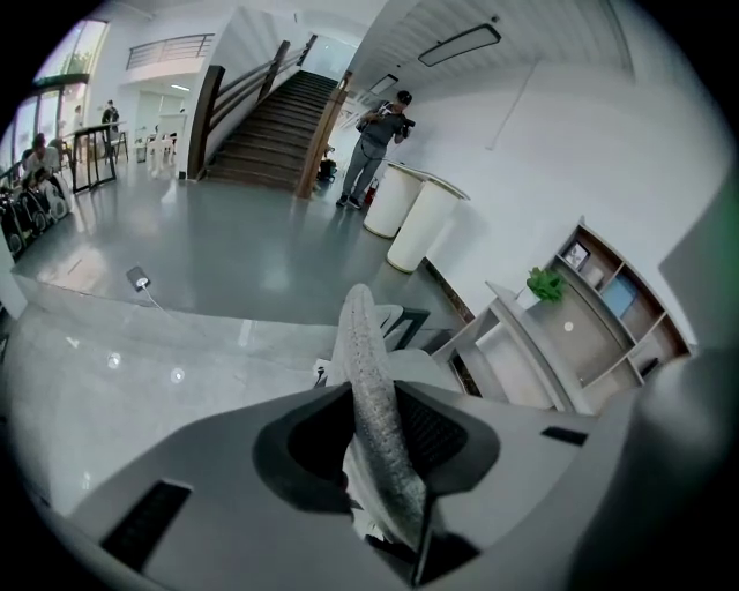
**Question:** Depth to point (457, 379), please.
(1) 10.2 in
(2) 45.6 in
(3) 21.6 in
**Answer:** 2

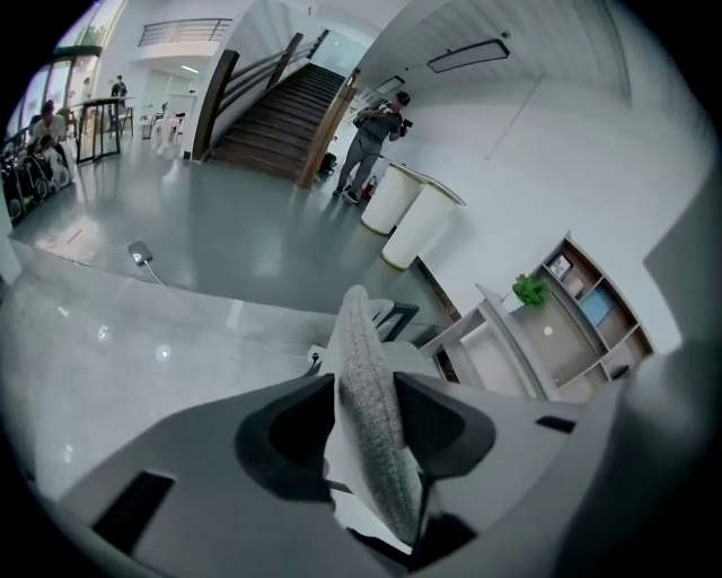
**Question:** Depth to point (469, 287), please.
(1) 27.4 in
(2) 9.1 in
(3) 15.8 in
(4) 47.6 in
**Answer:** 4

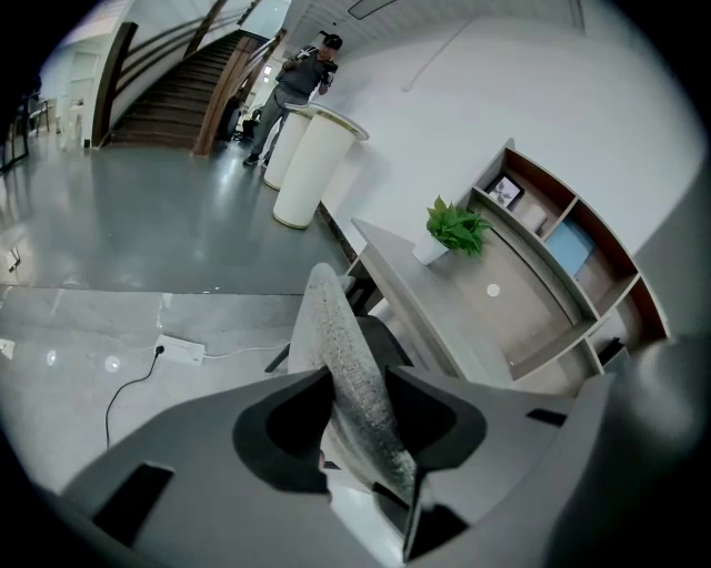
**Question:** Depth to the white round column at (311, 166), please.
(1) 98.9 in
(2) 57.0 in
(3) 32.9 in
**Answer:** 3

